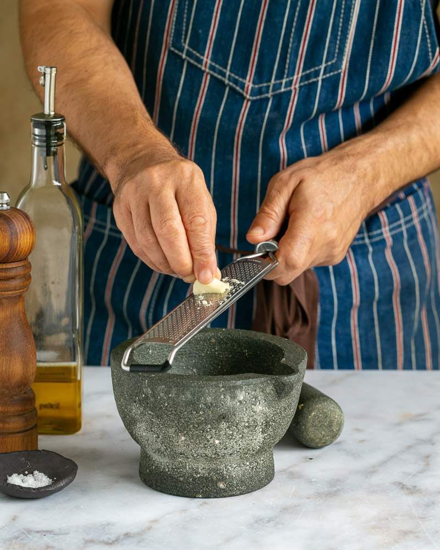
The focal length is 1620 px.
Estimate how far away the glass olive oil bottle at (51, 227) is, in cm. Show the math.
Edge pixels: (40, 68), (70, 433)
Physical span ≈ 30.7 cm
Apparent span = √((70 − 40)² + (433 − 68)²) = 366 px
Distance from the camera = focal length × physical span / apparent span = 1620 × 30.7 / 366 = 135.9 cm
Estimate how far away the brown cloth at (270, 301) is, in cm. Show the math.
Edge pixels: (219, 246), (313, 368)
Physical span ≈ 14.9 cm
Apparent span = √((313 − 219)² + (368 − 246)²) = 154 px
Distance from the camera = focal length × physical span / apparent span = 1620 × 14.9 / 154 = 156.7 cm
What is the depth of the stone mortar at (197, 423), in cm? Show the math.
Edge pixels: (110, 373), (305, 373)
Physical span ≈ 15.0 cm
Apparent span = 305 − 110 = 195 px
Distance from the camera = focal length × physical span / apparent span = 1620 × 15.0 / 195 = 124.6 cm
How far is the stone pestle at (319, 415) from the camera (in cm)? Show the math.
Edge pixels: (323, 393), (307, 447)
Physical span ≈ 4.7 cm
Apparent span = √((323 − 307)² + (447 − 393)²) = 56 px
Distance from the camera = focal length × physical span / apparent span = 1620 × 4.7 / 56 = 136.0 cm
